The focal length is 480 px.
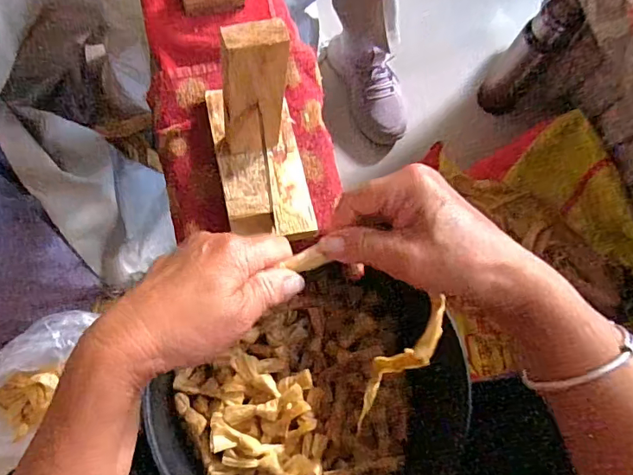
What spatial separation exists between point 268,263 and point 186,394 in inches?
11.35

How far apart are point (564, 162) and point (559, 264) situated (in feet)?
0.591

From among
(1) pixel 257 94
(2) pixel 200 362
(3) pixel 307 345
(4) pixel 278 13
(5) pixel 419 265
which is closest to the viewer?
(2) pixel 200 362

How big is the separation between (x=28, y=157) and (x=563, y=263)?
90.4cm

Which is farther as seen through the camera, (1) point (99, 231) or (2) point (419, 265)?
(1) point (99, 231)

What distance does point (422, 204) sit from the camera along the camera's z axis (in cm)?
27.7

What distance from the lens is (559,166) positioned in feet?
3.021

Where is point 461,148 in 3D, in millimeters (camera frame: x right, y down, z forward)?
(292, -181, 1046)

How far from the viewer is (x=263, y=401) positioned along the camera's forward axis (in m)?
0.506

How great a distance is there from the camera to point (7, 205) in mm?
628

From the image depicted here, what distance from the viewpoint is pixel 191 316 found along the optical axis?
242 mm

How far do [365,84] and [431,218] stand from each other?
676 mm

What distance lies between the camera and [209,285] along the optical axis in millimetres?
250

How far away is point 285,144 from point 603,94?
0.681 meters

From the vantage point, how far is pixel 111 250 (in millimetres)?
725

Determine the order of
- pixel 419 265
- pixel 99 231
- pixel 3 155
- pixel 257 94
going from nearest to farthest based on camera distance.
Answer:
pixel 419 265
pixel 257 94
pixel 3 155
pixel 99 231

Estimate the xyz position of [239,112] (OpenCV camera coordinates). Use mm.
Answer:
(-59, -94, 363)

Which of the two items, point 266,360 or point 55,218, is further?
point 55,218

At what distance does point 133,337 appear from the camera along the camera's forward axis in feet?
0.759

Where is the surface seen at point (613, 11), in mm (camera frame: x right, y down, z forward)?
(377, -289, 687)

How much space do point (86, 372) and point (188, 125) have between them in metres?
0.262

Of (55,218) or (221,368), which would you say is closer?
(221,368)

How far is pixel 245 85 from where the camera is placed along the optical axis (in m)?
0.342
